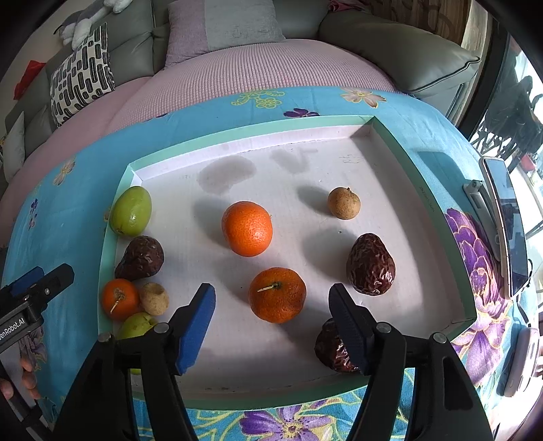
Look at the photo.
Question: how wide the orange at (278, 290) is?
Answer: Approximately 3.5 cm.

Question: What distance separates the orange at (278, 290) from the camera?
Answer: Approximately 11.9 cm.

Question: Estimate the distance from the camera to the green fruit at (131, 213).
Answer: Approximately 15.3 cm.

